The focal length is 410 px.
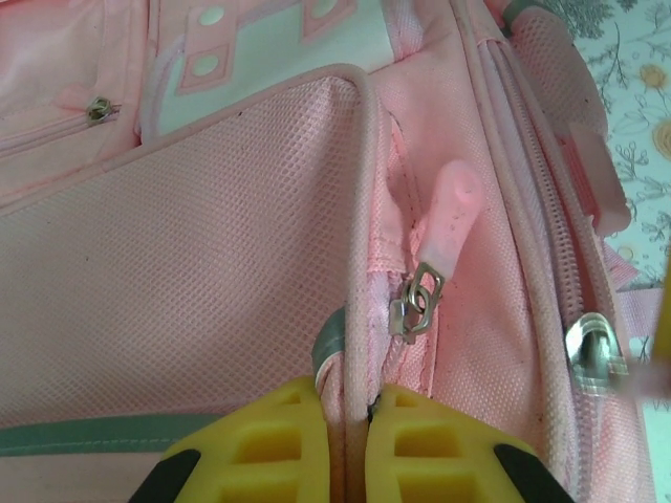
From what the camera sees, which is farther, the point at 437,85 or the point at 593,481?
the point at 437,85

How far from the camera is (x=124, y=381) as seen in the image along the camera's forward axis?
13.2 cm

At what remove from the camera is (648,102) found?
0.28 m

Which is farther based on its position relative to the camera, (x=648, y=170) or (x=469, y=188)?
(x=648, y=170)

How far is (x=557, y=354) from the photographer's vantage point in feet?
0.29

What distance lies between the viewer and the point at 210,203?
133 millimetres

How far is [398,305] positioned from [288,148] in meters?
0.06

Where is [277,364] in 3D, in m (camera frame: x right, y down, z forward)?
(-0.017, 0.031, 0.112)

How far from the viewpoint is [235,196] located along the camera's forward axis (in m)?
0.13

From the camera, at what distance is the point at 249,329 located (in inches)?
4.68

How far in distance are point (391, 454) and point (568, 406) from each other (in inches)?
1.80

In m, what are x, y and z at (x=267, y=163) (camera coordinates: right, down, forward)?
(-0.022, -0.027, 0.125)

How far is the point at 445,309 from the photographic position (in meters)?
0.10

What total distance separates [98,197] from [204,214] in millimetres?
54

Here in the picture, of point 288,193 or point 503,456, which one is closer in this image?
point 503,456

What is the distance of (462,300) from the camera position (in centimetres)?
10.4

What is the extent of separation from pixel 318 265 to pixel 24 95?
236 millimetres
